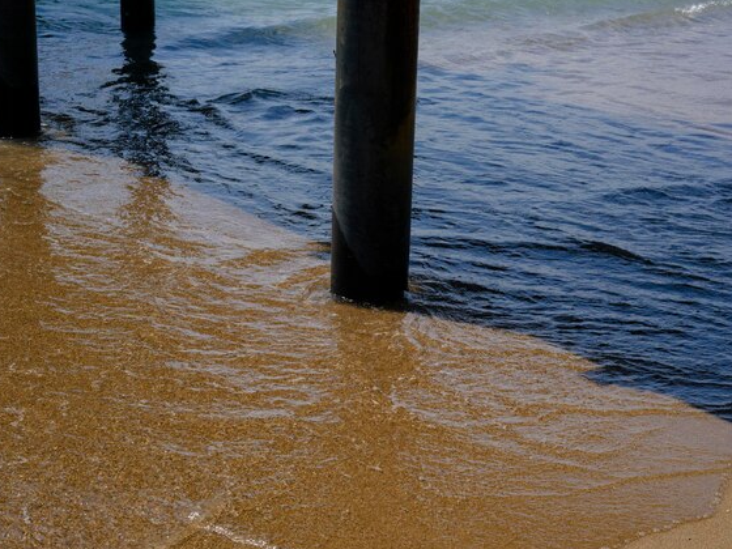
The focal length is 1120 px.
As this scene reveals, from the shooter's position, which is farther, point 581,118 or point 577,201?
point 581,118

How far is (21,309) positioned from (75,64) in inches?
267

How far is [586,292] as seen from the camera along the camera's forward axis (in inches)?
229

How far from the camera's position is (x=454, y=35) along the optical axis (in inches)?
587

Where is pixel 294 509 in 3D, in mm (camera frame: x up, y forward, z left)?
(-756, 3608, 230)

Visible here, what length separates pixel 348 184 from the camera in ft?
16.7

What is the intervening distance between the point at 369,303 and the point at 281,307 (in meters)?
0.42

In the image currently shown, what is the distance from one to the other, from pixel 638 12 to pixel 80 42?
366 inches

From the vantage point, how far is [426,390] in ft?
14.9

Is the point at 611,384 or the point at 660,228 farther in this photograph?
the point at 660,228

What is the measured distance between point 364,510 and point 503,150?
543 cm

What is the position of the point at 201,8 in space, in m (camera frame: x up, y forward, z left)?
(3.88, 16.35, 2.39)

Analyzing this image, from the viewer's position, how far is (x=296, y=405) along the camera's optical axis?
4.31 meters

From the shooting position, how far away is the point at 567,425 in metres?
4.31

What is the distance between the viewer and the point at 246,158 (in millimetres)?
8141

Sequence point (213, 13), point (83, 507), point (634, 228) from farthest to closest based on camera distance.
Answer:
point (213, 13) → point (634, 228) → point (83, 507)

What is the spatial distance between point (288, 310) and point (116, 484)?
1711mm

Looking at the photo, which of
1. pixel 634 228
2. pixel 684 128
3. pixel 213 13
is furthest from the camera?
pixel 213 13

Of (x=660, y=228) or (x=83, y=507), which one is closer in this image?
(x=83, y=507)

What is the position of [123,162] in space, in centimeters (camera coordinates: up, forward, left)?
(76, 761, 165)

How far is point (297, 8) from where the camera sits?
16.7 m

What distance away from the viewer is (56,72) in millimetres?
10803

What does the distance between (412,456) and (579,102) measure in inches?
285
